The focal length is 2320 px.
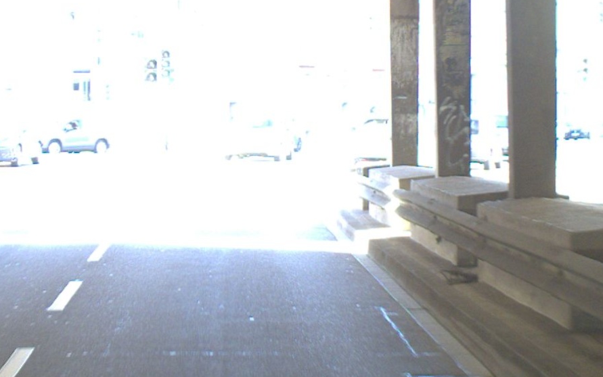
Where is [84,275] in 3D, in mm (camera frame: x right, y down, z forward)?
(-2115, 840, 22533)

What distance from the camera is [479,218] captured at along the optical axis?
19.9 meters

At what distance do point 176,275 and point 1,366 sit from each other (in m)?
7.97

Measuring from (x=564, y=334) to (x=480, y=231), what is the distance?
5.24 meters

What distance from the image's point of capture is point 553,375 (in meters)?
12.5

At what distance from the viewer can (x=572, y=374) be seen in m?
12.5

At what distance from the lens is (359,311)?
1875 cm

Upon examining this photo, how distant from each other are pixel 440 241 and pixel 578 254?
951 cm

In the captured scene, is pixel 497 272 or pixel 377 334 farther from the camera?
pixel 497 272

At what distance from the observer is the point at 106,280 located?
21.7m

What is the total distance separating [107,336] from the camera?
16536 mm

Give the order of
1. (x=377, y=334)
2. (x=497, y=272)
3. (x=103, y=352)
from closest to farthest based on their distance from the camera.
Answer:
(x=103, y=352) → (x=377, y=334) → (x=497, y=272)

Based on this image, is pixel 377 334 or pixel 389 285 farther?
pixel 389 285

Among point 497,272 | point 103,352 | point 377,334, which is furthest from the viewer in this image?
point 497,272

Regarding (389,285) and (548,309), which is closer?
(548,309)

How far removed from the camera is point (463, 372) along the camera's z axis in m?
14.5

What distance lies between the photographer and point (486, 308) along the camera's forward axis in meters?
16.7

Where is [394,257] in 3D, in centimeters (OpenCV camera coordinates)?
(98, 72, 2454)

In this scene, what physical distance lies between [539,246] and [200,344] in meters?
2.42

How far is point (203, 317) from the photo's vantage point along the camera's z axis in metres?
17.9

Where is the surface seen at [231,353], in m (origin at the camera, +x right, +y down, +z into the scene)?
(-0.47, 1.09, 15.49)

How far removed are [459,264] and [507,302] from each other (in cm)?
421

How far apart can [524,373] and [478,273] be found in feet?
22.1
